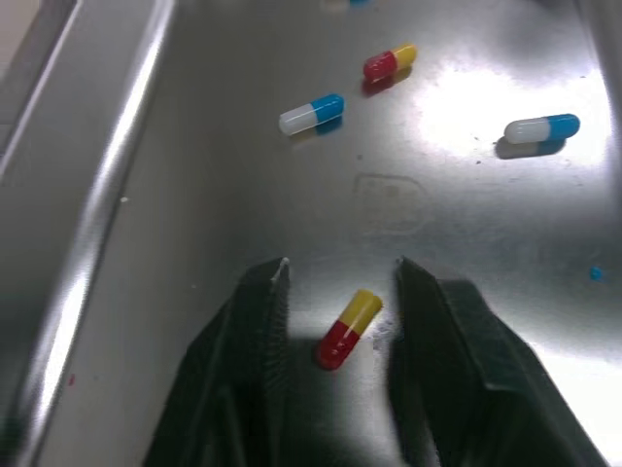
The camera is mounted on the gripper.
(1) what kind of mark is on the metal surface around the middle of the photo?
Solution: a faint rounded outline
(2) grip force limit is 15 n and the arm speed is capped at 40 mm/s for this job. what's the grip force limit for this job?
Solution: the grip force limit is 15 n.
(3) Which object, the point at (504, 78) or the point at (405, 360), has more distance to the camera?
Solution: The point at (504, 78).
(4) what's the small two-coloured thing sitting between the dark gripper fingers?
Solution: it's a capsule, half red and half yellow.
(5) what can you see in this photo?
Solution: capsules, a shiny metal surface with a raised edge, dark gripper fingers
